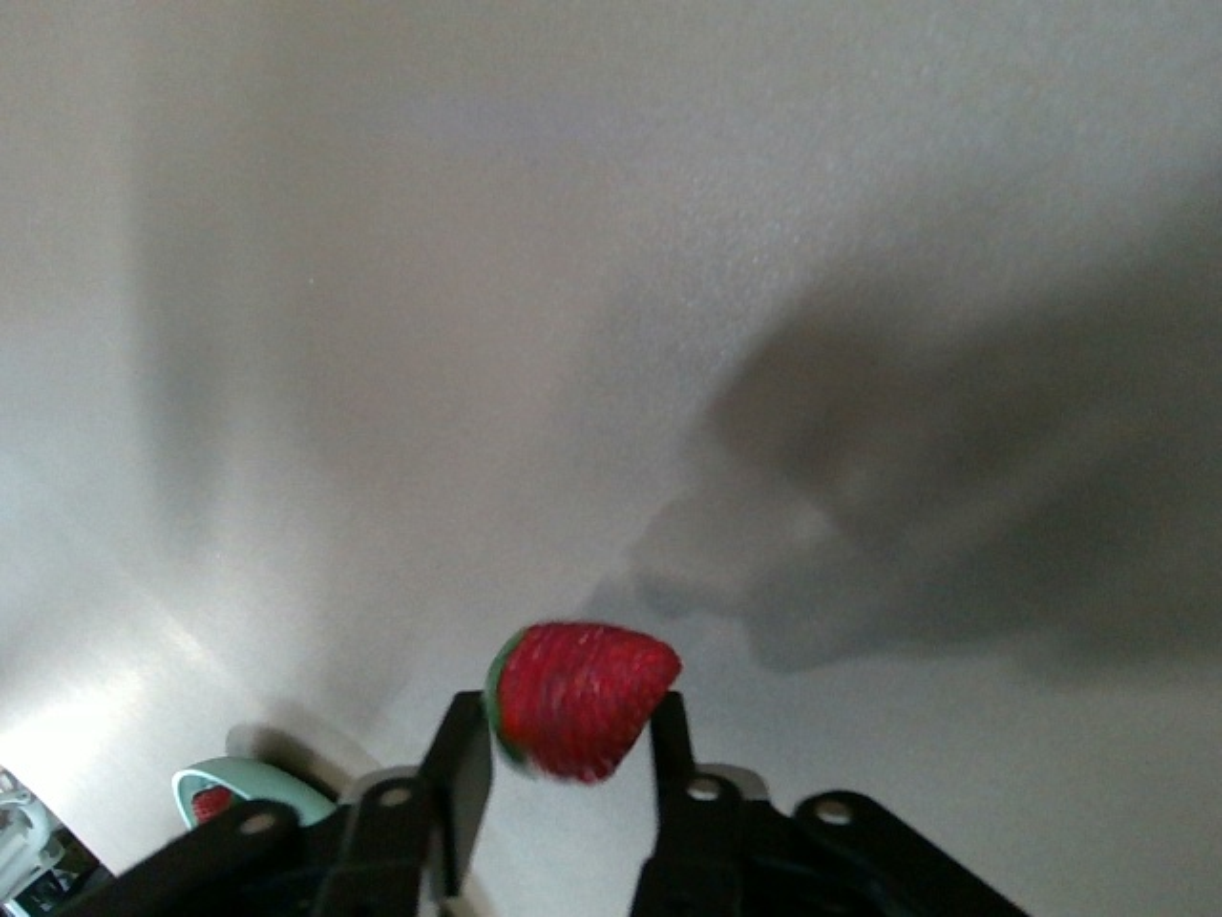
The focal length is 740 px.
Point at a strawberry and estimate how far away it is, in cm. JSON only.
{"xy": [575, 688], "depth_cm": 13.9}
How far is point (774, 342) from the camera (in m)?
0.131
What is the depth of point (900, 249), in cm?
11.3
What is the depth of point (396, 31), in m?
0.140
